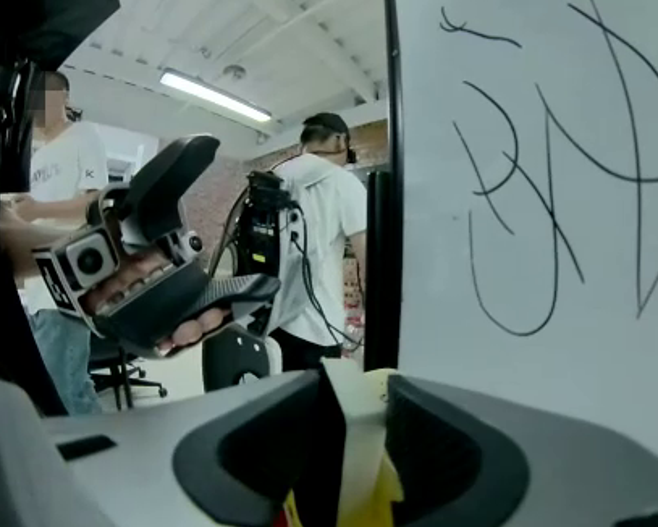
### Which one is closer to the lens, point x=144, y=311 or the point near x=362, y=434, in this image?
Pretty sure it's the point near x=362, y=434.

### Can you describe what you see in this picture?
A gripper's dark jaws hold a pale, flat piece with some yellow below it, beside a whiteboard with black scribbles, while a hand holds another gripper-like device on the left and two people in white T-shirts stand in the room behind.

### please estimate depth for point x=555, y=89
The depth is 61 mm.

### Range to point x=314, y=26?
That's 1483 mm.

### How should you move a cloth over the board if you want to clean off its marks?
Keep the cloth flat and wipe with light, even pressure, so the marks come off without pushing the board.

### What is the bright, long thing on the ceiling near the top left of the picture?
It is a tube-style ceiling light that is switched on.

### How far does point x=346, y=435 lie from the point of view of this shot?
It's about 91 mm away.

